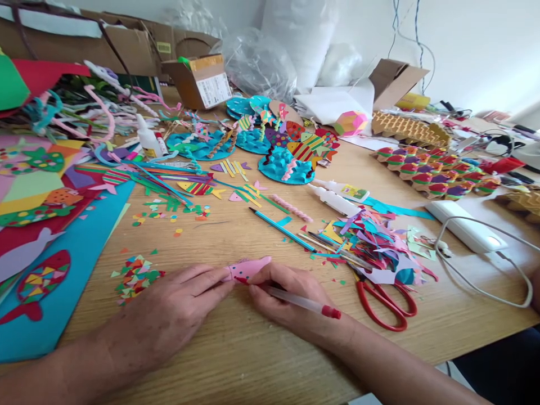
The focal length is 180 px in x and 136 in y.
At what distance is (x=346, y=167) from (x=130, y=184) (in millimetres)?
502

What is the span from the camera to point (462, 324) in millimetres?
262

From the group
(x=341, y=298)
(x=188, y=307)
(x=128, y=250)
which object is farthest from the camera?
(x=341, y=298)

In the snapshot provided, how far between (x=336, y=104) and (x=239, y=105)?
376mm

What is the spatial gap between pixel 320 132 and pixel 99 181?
0.42m

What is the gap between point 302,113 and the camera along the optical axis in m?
0.64

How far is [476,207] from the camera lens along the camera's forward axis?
0.50 meters

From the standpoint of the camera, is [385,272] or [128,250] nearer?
[128,250]

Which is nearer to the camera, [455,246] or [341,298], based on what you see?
[341,298]

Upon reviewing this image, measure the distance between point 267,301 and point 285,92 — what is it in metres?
0.81

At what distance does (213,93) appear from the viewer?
18.80 inches

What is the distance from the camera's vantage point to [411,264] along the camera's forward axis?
0.953 feet

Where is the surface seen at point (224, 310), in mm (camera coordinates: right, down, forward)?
(-53, 164, 199)

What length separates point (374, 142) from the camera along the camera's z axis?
633mm

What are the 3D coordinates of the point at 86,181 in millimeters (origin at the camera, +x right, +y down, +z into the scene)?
(-284, -44, 254)

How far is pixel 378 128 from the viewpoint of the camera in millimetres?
657

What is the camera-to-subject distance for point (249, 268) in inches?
9.41

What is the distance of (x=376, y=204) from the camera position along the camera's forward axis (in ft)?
1.29

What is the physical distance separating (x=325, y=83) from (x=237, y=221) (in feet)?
3.10

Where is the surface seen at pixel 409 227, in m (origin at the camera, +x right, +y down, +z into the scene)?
(0.279, 0.066, 0.373)

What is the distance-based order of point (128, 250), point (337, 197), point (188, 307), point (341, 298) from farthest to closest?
point (337, 197), point (341, 298), point (128, 250), point (188, 307)

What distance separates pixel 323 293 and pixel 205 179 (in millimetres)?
288

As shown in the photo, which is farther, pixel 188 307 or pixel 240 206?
pixel 240 206
